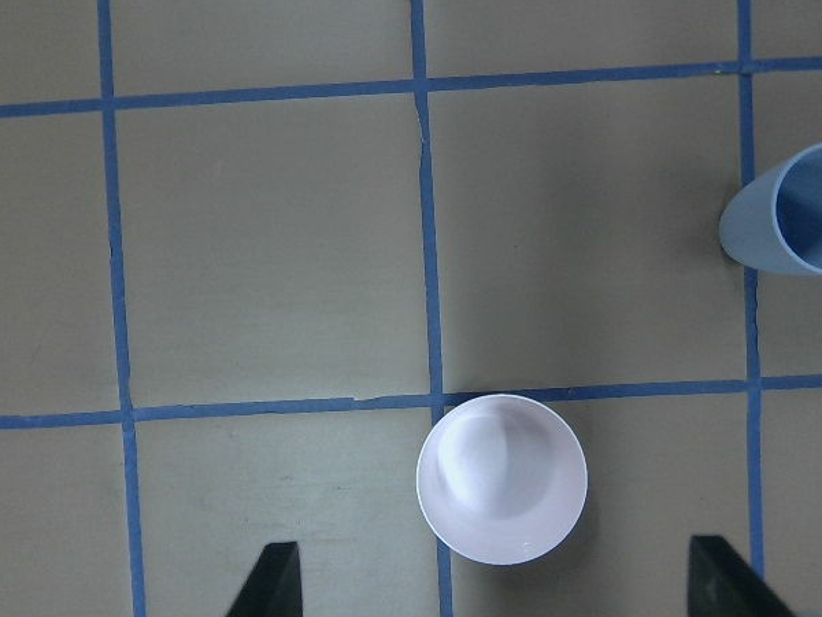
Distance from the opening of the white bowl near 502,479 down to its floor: 4.1 cm
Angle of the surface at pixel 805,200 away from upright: 11°
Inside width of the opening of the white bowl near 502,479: 11.2 cm
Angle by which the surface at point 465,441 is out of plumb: 84°
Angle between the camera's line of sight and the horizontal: 86°
